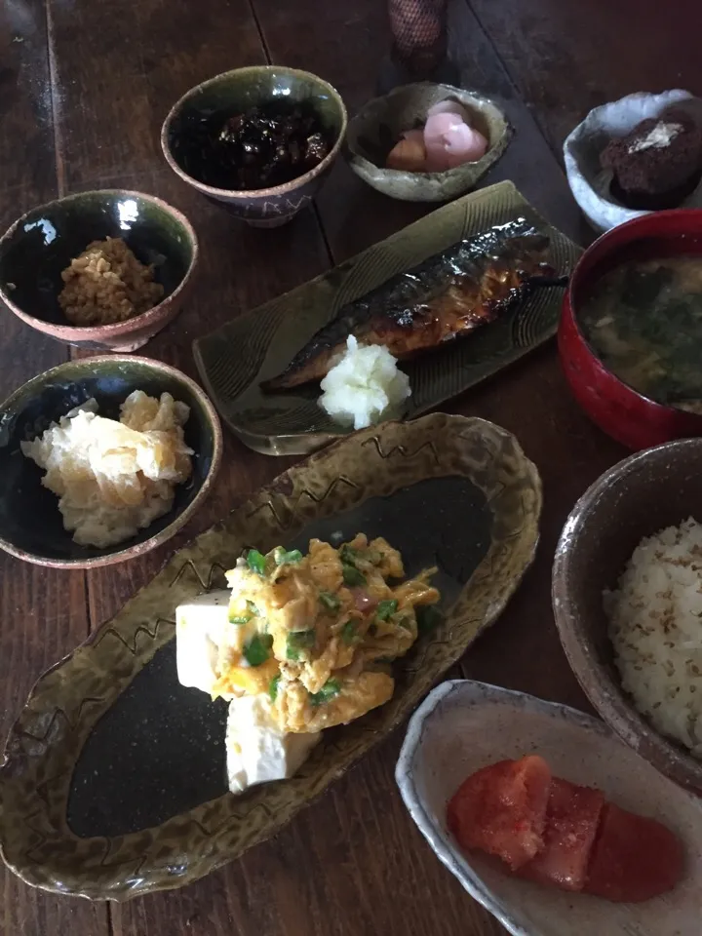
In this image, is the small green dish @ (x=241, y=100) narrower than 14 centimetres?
yep
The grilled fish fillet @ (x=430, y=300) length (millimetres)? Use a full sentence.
The longest measurement of the grilled fish fillet @ (x=430, y=300) is around 175 millimetres.
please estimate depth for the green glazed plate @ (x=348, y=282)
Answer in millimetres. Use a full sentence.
The green glazed plate @ (x=348, y=282) has a depth from the camera of 588 millimetres.
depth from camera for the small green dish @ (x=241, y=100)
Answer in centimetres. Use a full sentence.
The camera sees the small green dish @ (x=241, y=100) at a depth of 62.0 centimetres.
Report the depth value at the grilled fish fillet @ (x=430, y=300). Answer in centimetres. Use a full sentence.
The grilled fish fillet @ (x=430, y=300) has a depth from the camera of 56.3 centimetres.
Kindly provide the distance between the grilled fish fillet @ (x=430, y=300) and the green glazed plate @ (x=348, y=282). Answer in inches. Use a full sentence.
The Euclidean distance from the grilled fish fillet @ (x=430, y=300) to the green glazed plate @ (x=348, y=282) measures 2.1 inches.
